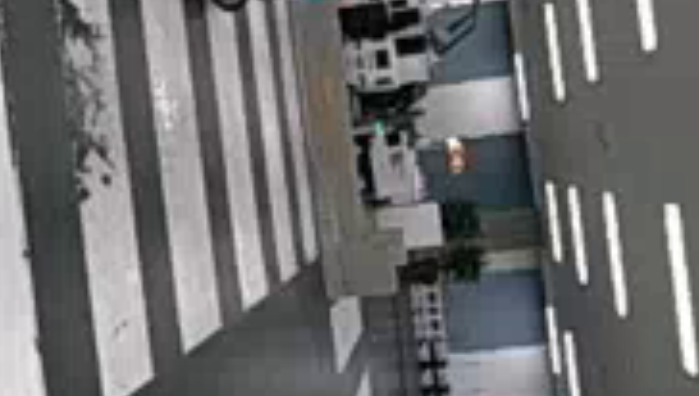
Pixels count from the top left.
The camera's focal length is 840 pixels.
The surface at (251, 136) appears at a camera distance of 464.5 cm.
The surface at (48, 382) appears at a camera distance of 208.6 cm.
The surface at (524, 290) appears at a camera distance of 1251.0 cm.
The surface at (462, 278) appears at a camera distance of 1264.2 cm.
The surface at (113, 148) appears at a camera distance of 266.6 cm.
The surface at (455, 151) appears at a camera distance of 1231.9 cm.
